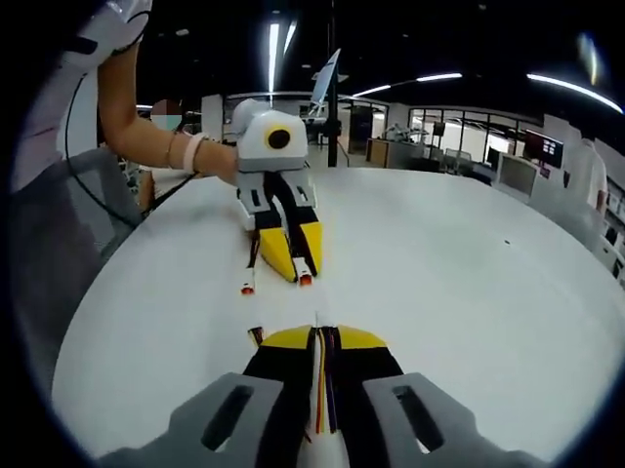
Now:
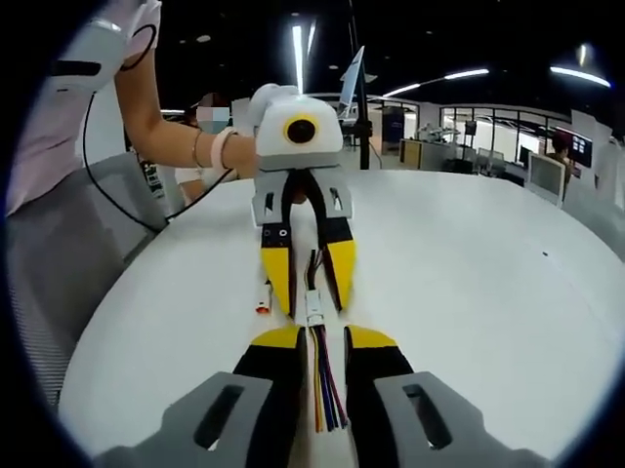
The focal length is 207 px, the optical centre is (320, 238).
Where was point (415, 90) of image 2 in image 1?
[385, 91]
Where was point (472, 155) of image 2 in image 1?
[439, 155]
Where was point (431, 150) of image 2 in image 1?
[398, 149]
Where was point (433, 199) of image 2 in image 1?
[398, 194]
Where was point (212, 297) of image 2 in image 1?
[196, 283]
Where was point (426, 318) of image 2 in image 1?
[396, 293]
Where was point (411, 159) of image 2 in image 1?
[378, 158]
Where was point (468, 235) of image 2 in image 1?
[432, 225]
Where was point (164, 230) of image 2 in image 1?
[141, 224]
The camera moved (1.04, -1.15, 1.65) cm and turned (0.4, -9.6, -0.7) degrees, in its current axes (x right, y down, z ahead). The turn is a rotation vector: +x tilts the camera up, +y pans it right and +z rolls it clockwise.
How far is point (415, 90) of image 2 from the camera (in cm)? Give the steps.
Match in image 1: (385, 91)
Lens distortion: too large to triangulate
Depth ≈ 443.2 cm
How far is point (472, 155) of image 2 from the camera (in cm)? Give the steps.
Match in image 1: (439, 155)
Lens distortion: too large to triangulate
Depth ≈ 384.7 cm
